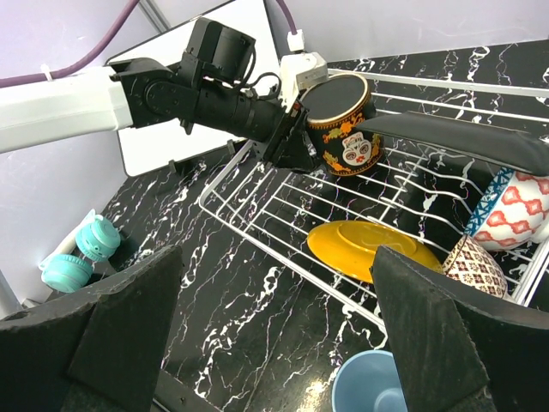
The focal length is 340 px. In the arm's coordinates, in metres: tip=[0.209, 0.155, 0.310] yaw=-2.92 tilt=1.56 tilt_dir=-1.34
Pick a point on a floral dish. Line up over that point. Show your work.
Floral dish: pixel (472, 267)
Spot straight below the gripper: (377, 367)
Offset right in the image ≈ 0.097 m
Offset up in the image ≈ 0.058 m
Image right, in the arm's axes = (cos(yaw), sin(yaw)) = (cos(-2.92), sin(-2.92)) = (-0.976, -0.220)
Image up, in the arm's axes = (-sin(yaw), cos(yaw)) = (0.220, -0.976)
Move = offset right × image right + offset up × image up = 0.097 × (-0.976, -0.220) + 0.058 × (0.220, -0.976) = (-0.082, -0.078) m
Goal = tip + move = (0.209, 0.155) + (-0.082, -0.078) = (0.127, 0.077) m
Length of the move = √((-0.082)² + (-0.078)²) = 0.113 m
Lined up before moving (within 0.02 m)? 0.113 ≥ 0.02, so no
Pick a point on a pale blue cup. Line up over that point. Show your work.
Pale blue cup: pixel (369, 389)
Spot straight below the gripper: (377, 367)
Offset right in the image ≈ -0.017 m
Offset up in the image ≈ -0.011 m
Image right, in the arm's axes = (cos(yaw), sin(yaw)) = (cos(-2.92), sin(-2.92)) = (-0.976, -0.220)
Image up, in the arm's axes = (-sin(yaw), cos(yaw)) = (0.220, -0.976)
Move = offset right × image right + offset up × image up = -0.017 × (-0.976, -0.220) + (-0.011) × (0.220, -0.976) = (0.014, 0.014) m
Goal = tip + move = (0.209, 0.155) + (0.014, 0.014) = (0.223, 0.169) m
Length of the move = √(0.014² + 0.014²) = 0.01980 m
Lined up before moving (within 0.02 m)? 0.01980 < 0.02, so yes
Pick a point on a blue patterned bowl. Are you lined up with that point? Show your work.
Blue patterned bowl: pixel (515, 207)
Spot straight below the gripper: (377, 367)
Offset right in the image ≈ 0.148 m
Offset up in the image ≈ 0.106 m
Image right, in the arm's axes = (cos(yaw), sin(yaw)) = (cos(-2.92), sin(-2.92)) = (-0.976, -0.220)
Image up, in the arm's axes = (-sin(yaw), cos(yaw)) = (0.220, -0.976)
Move = offset right × image right + offset up × image up = 0.148 × (-0.976, -0.220) + 0.106 × (0.220, -0.976) = (-0.121, -0.136) m
Goal = tip + move = (0.209, 0.155) + (-0.121, -0.136) = (0.088, 0.019) m
Length of the move = √((-0.121)² + (-0.136)²) = 0.182 m
Lined up (within 0.02 m)? 0.182 ≥ 0.02, so no
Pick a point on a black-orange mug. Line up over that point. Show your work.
Black-orange mug: pixel (343, 124)
Spot straight below the gripper: (377, 367)
Offset right in the image ≈ 0.018 m, after correcting for the viewing angle (in raw pixels, the point is left of the landing spot)
Offset up in the image ≈ 0.281 m
Image right, in the arm's axes = (cos(yaw), sin(yaw)) = (cos(-2.92), sin(-2.92)) = (-0.976, -0.220)
Image up, in the arm's axes = (-sin(yaw), cos(yaw)) = (0.220, -0.976)
Move = offset right × image right + offset up × image up = 0.018 × (-0.976, -0.220) + 0.281 × (0.220, -0.976) = (0.044, -0.278) m
Goal = tip + move = (0.209, 0.155) + (0.044, -0.278) = (0.253, -0.123) m
Length of the move = √(0.044² + (-0.278)²) = 0.281 m
Lined up before moving (within 0.02 m)? 0.281 ≥ 0.02, so no
